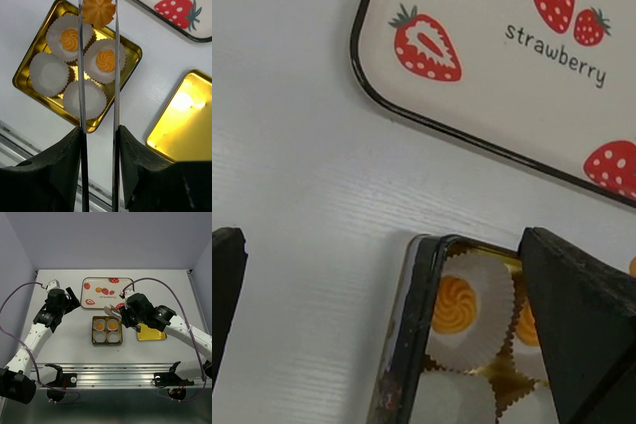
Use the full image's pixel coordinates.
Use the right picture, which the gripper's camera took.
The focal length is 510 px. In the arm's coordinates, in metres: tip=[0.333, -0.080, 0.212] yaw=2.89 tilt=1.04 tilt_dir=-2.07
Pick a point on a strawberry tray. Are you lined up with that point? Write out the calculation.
Strawberry tray: pixel (502, 84)
Where the gripper would land if lowered vertically: (275, 235)
Error right in the picture ≈ 0.174 m
Error up in the picture ≈ 0.118 m
Picture right, in the arm's axes = (cos(yaw), sin(yaw)) = (cos(2.89), sin(2.89)) = (-0.969, 0.249)
Picture up, in the arm's axes = (-sin(yaw), cos(yaw)) = (-0.249, -0.969)
Move = error right · picture right + error up · picture up = 0.174 · (-0.969, 0.249) + 0.118 · (-0.249, -0.969) = (-0.198, -0.071) m
New position = tip + move = (0.333, -0.080) + (-0.198, -0.071) = (0.135, -0.151) m
Distance to move = √((-0.198)² + (-0.071)²) = 0.210 m
Lined up (within 0.02 m)? 0.210 ≥ 0.02, so no
